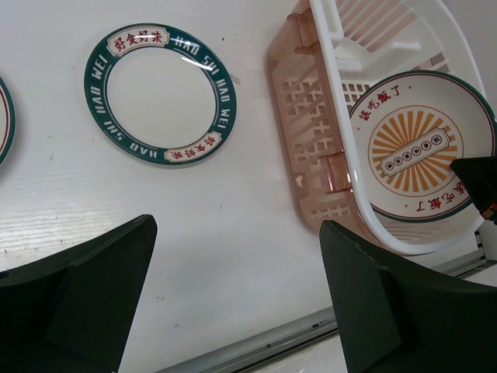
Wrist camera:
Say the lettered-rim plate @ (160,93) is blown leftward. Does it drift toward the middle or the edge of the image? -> The edge.
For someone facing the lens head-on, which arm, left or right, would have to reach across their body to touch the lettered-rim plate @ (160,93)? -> Left.
